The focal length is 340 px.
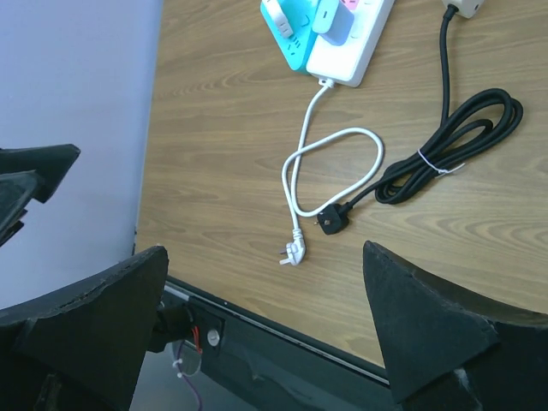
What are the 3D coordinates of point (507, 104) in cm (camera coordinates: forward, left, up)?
(32.4, -22.4, 10.0)

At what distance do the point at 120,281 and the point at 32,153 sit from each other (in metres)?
0.316

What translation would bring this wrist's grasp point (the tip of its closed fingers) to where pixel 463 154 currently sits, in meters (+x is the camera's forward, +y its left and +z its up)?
(0.207, -0.204, 0.076)

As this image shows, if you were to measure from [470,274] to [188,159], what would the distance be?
1.724 feet

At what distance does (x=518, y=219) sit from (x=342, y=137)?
0.229 meters

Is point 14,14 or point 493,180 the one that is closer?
point 493,180

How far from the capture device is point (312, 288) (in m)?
0.483

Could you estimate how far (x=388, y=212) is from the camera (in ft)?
1.380

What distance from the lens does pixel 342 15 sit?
41.4cm

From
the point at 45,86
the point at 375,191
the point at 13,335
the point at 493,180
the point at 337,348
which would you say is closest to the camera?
the point at 13,335

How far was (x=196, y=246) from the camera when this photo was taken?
64.7 centimetres

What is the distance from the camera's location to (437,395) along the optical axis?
0.081 m

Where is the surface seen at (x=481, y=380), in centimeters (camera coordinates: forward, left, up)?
(6.4, -3.9, -3.3)

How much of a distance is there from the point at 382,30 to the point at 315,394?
0.498 meters

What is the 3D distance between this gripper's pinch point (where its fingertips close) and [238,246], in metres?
0.435

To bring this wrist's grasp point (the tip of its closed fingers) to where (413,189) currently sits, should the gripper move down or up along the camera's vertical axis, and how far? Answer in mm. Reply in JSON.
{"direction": "up", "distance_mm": 40}

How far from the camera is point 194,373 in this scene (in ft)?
2.049

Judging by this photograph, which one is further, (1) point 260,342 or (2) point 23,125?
(2) point 23,125

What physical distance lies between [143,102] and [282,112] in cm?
45.8

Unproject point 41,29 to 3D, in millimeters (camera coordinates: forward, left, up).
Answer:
(654, 458, 349)

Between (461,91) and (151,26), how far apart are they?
745mm

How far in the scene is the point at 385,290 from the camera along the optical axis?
0.119 m

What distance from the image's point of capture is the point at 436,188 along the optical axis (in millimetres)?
387

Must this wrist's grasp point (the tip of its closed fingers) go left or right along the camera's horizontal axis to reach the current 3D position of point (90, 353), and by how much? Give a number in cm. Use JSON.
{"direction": "left", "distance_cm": 4.3}

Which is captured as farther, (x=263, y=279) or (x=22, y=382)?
(x=263, y=279)

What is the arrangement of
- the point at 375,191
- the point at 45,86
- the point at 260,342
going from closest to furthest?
1. the point at 375,191
2. the point at 260,342
3. the point at 45,86

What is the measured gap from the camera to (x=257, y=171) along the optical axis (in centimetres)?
56.1
